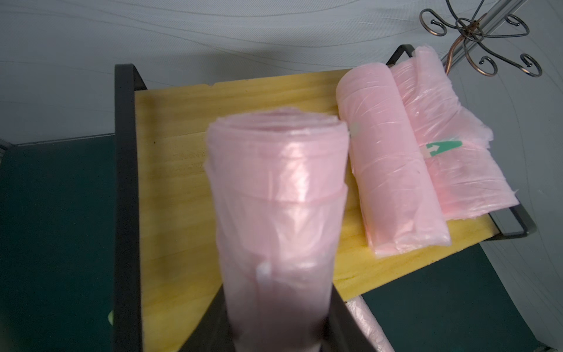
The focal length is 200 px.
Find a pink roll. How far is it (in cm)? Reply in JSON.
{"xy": [401, 211], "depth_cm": 12.8}
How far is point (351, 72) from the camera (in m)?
0.17
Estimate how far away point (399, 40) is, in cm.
48.8
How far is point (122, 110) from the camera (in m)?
0.14
